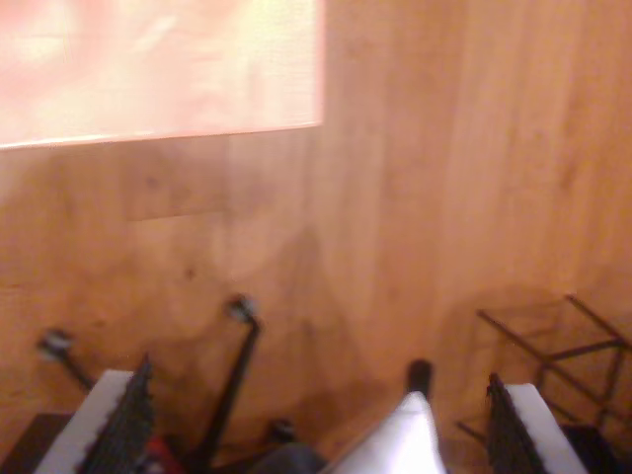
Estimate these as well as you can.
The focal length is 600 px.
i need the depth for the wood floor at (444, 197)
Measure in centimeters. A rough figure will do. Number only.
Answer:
39
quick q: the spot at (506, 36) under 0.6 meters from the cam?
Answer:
yes
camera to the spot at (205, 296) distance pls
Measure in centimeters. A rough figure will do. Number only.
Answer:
34
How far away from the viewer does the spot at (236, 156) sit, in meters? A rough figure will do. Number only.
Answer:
0.32
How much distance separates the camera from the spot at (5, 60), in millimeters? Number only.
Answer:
256
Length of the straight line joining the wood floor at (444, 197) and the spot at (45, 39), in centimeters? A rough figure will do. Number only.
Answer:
25
